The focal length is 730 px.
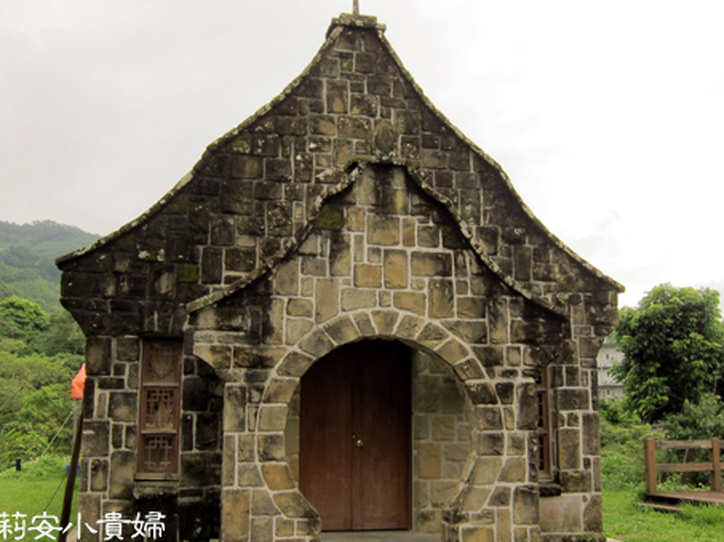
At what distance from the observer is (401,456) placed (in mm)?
9163

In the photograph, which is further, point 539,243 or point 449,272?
point 539,243

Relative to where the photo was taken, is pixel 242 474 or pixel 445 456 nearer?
pixel 242 474

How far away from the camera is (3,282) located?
7244 cm

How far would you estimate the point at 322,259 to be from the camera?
7367 mm

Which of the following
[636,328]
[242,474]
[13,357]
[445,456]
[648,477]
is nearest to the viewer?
[242,474]

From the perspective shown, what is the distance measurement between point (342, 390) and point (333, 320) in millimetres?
2123

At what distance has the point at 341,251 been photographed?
24.4 ft

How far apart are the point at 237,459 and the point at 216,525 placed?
6.31 feet

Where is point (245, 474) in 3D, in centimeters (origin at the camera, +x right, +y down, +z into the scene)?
(-112, 194, 690)

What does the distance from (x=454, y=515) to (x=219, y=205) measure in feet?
15.0

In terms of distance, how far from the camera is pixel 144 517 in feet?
27.9

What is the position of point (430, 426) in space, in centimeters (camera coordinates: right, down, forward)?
(85, 191, 891)

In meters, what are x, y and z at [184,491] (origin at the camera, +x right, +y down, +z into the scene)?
(-2.07, 2.58, 8.41)

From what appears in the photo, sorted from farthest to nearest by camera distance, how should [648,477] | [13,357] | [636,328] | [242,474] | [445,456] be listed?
[13,357], [636,328], [648,477], [445,456], [242,474]

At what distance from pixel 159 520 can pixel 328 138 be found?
514 cm

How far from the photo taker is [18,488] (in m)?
16.2

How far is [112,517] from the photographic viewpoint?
333 inches

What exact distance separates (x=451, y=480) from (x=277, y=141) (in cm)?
473

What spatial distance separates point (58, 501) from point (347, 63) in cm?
1016

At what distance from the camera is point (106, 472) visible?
856 centimetres

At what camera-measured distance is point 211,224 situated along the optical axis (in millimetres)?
8937

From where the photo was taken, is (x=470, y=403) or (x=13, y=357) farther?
(x=13, y=357)
